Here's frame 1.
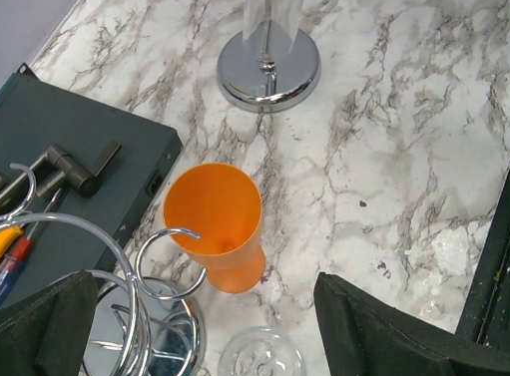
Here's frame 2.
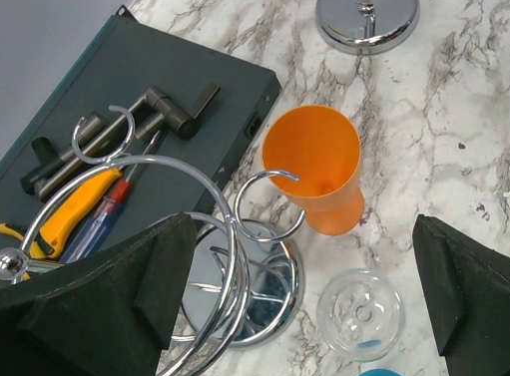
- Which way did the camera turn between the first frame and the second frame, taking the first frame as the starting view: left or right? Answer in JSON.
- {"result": "left"}
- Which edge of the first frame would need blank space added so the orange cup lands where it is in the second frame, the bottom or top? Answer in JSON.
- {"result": "bottom"}
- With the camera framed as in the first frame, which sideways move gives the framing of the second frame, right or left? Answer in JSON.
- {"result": "left"}
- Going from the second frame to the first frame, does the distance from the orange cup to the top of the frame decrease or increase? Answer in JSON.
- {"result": "increase"}
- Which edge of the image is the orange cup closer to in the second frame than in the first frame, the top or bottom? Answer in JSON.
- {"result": "top"}
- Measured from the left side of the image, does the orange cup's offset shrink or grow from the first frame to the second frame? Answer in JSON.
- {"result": "grow"}
